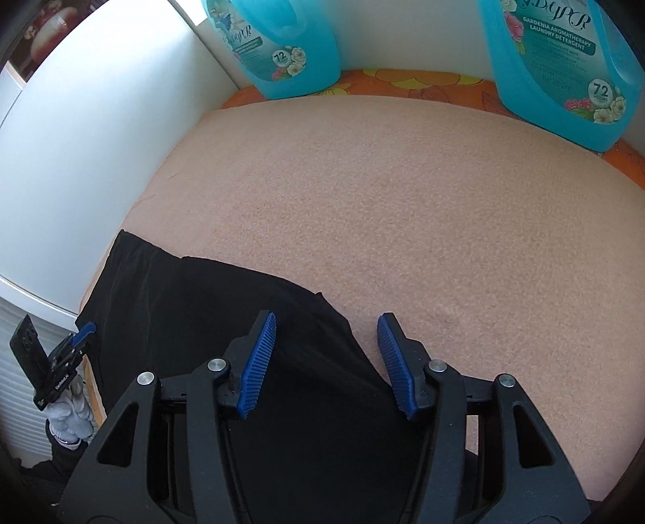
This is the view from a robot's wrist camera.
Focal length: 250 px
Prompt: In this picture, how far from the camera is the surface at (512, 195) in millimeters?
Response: 117 millimeters.

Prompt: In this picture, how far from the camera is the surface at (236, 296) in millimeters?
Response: 157 millimeters.

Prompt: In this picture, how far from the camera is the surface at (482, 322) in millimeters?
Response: 99 millimeters.

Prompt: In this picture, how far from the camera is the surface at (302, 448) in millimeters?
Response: 97 millimeters.

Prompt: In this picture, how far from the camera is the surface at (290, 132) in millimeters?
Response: 231 millimeters.

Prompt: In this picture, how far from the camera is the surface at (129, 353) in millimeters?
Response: 178 millimeters.

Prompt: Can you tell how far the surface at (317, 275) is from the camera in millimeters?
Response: 145 millimeters.

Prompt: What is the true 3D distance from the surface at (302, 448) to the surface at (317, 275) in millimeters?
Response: 98 millimeters.

